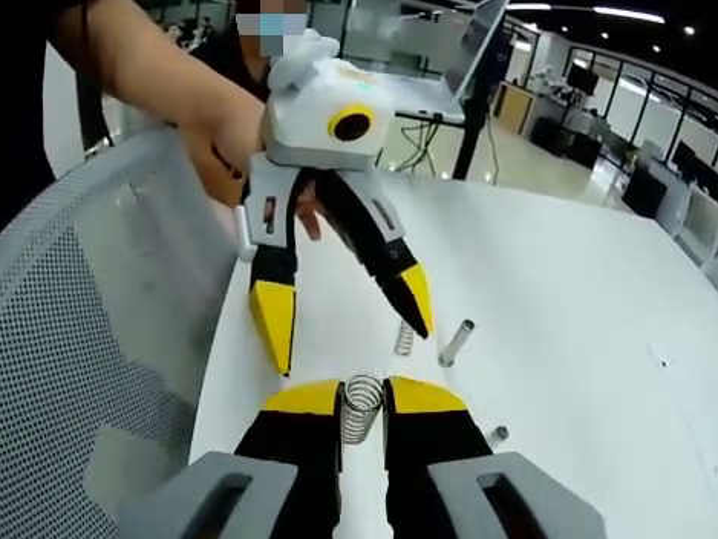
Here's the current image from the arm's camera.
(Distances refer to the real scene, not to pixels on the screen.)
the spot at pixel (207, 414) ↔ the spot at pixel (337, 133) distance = 9.0 inches.
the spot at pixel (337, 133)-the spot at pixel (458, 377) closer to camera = The spot at pixel (337, 133).
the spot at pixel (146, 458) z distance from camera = 7.1 inches.
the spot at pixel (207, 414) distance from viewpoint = 8.7 inches.
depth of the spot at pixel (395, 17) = 160.3 inches.
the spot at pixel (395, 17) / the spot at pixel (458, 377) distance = 221.8 inches.
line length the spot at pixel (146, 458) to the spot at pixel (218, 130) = 10.5 inches.
